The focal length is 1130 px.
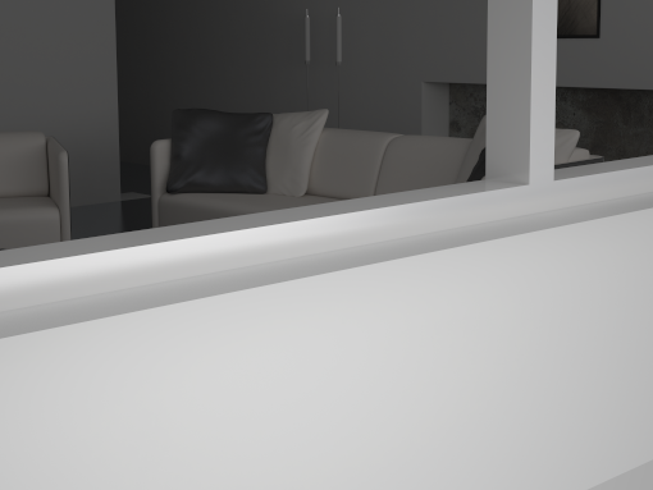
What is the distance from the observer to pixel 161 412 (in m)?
2.11

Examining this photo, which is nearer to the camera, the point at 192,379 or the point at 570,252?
the point at 192,379

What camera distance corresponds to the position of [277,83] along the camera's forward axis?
29.4 ft

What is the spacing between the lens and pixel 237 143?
6023 mm

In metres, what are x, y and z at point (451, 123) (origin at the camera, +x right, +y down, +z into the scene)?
(0.89, -0.87, 8.05)

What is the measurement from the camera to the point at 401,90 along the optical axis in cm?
798

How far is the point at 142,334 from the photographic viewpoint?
6.73ft

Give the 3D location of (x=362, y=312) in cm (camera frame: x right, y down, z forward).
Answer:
(8, 14, 244)

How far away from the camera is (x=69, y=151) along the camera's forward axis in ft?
26.0

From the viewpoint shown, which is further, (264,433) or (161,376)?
(264,433)

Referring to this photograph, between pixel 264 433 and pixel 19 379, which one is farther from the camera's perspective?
pixel 264 433

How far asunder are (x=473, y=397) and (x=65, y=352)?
114 centimetres

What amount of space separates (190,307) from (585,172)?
0.92 meters

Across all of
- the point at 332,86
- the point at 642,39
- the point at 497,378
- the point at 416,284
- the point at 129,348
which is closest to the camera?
the point at 129,348

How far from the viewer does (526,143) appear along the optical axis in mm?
2246

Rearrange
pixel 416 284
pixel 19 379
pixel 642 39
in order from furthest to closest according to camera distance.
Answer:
pixel 642 39 → pixel 416 284 → pixel 19 379

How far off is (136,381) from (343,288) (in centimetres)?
53

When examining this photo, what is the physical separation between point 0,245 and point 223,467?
139 inches

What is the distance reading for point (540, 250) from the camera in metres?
2.84

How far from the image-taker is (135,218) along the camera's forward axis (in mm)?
7521

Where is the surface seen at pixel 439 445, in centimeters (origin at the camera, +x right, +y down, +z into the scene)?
(26, 47, 267)

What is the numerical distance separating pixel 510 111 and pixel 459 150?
3.13 metres

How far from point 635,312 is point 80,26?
18.4 ft
